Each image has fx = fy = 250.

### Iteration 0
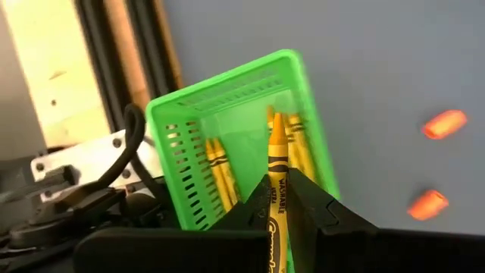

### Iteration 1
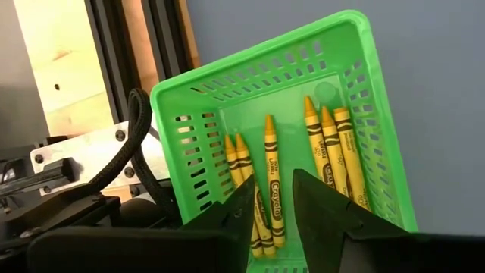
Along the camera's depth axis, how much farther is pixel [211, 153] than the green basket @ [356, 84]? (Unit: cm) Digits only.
4.3
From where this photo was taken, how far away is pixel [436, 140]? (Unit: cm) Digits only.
14.2
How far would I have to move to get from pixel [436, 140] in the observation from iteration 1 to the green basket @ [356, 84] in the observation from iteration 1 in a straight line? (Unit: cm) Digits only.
6.5
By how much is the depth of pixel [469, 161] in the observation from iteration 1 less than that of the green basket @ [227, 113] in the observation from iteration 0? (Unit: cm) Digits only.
7.8
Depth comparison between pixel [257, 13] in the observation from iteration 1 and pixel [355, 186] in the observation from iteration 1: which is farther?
pixel [257, 13] in the observation from iteration 1
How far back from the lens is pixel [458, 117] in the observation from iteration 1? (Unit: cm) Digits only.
13.7
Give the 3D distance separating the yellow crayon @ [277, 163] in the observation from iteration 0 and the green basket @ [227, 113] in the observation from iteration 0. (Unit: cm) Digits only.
12.6
